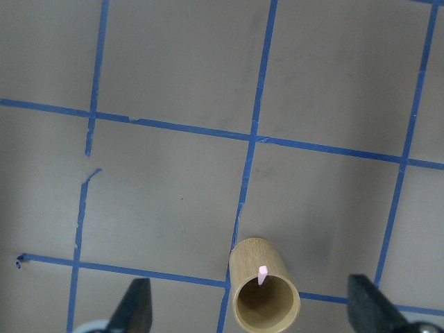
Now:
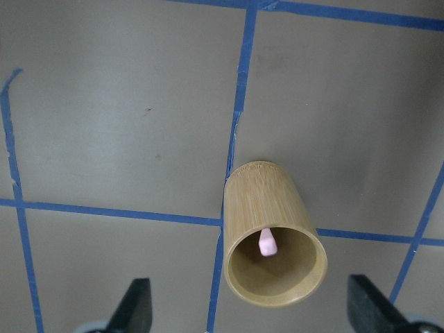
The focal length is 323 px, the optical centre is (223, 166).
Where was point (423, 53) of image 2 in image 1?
[359, 170]
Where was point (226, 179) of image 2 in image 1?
[231, 250]
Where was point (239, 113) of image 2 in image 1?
[242, 204]
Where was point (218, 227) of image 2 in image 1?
[223, 288]
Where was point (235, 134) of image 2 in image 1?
[239, 218]
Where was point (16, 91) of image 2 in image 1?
[93, 183]
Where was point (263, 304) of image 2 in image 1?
out of view
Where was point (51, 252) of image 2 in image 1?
[91, 305]
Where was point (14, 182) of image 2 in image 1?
[76, 246]
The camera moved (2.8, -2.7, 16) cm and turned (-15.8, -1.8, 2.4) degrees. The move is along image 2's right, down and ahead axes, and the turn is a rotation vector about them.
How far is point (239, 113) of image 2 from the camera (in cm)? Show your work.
Match in image 1: (242, 204)
Lens distortion: small
With the camera's turn undone = (242, 204) rotated by (15.8, 1.8, -2.4) degrees = (252, 113)
Disparity in x = 252 - 239 = 13 px
Pixels from centre = 252 - 223 = 29 px
Depth = (focal length × move right - pixels from centre × move ahead) / disparity = (323 × 2.8 - 29 × 16) / 13 = (904.4 - 464) / 13 = 440.4 / 13 = 33.9 cm
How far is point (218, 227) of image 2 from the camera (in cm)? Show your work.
Match in image 1: (223, 288)
Lens distortion: small
With the camera's turn undone = (223, 288) rotated by (15.8, 1.8, -2.4) degrees = (236, 193)
Disparity in y = 193 - 227 = -34 px
Pixels from centre = 193 - 166 = 27 px
Depth = (focal length × move down - pixels from centre × move ahead) / disparity = (323 × (-2.7) - 27 × 16) / (-34) = (-872.1 - 432) / (-34) = -1304.1 / (-34) = 38.4 cm
